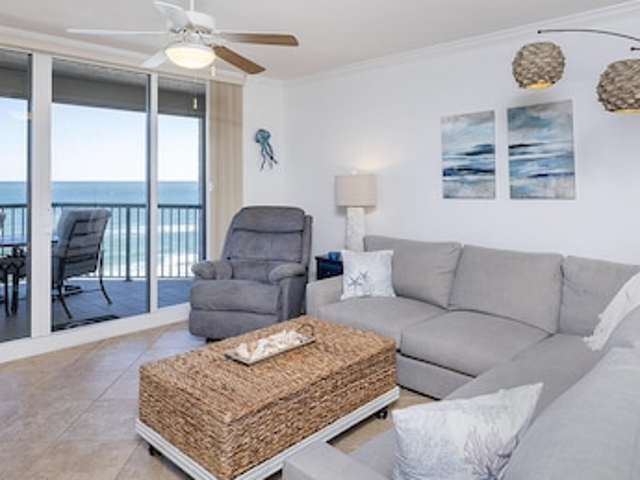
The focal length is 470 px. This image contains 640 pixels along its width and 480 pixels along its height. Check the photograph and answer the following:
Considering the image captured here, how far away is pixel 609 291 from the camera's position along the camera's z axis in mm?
2683

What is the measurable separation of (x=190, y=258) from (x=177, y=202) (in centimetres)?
81

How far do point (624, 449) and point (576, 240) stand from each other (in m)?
2.68

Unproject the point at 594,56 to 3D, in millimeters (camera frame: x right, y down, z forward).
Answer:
(1848, -1235, 2908)

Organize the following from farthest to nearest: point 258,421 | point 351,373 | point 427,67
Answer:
1. point 427,67
2. point 351,373
3. point 258,421

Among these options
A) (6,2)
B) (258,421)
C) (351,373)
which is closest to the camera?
(258,421)

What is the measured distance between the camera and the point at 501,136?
3.43 meters

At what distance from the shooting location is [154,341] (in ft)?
13.6

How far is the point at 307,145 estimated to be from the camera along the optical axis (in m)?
5.05

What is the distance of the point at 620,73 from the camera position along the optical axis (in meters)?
2.17

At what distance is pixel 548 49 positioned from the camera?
2.24m

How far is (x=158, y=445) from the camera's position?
2379 millimetres

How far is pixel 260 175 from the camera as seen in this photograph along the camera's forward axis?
5.24m

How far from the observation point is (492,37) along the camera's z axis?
333cm

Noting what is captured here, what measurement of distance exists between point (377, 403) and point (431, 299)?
103 centimetres

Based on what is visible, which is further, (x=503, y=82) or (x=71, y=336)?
(x=71, y=336)

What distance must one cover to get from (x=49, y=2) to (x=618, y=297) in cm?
372

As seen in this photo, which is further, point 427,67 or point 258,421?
point 427,67

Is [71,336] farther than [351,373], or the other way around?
[71,336]

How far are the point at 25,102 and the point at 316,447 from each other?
364cm

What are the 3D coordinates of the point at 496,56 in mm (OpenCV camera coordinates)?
(1367, -1422, 3385)

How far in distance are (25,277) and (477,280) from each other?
3469mm

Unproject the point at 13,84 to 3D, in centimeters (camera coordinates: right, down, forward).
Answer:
(-235, -123, 364)
